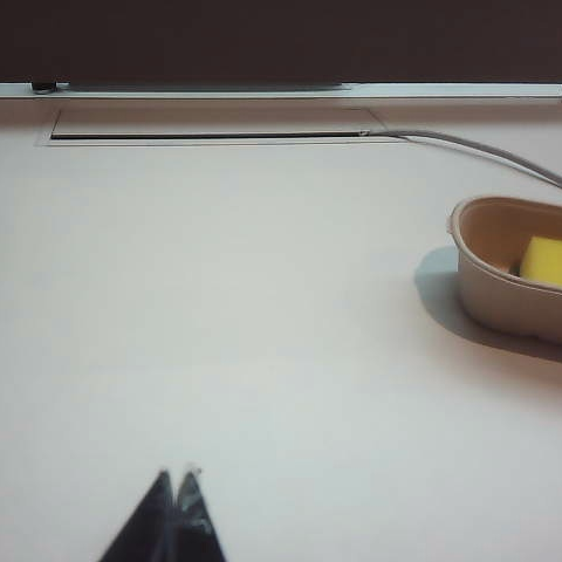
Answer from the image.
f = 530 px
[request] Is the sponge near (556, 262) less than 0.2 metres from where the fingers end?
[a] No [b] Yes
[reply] a
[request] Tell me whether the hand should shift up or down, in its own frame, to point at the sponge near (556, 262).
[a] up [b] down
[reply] b
